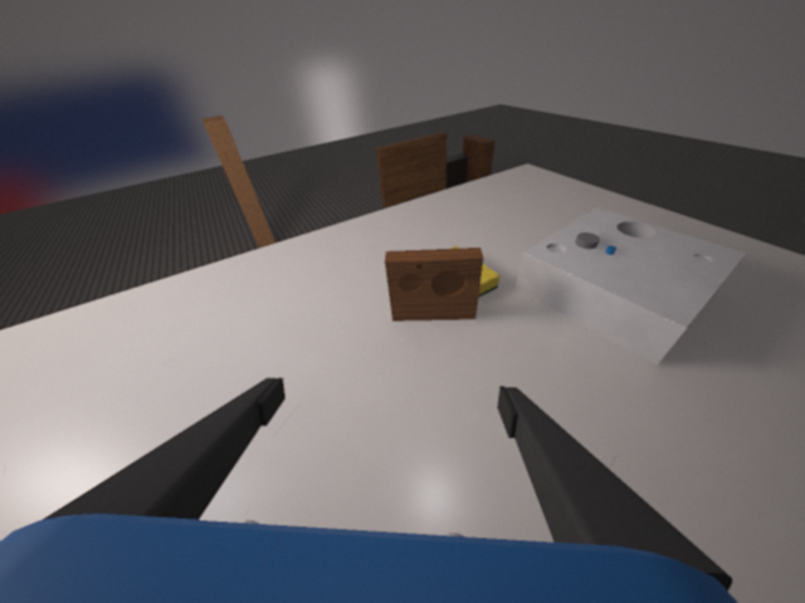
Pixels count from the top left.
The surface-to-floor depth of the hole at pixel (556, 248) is 7 mm.
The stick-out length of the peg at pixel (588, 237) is 11 mm.
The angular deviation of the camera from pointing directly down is 48°.
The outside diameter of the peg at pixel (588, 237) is 30 mm.
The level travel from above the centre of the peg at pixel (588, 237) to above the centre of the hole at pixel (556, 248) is 47 mm.
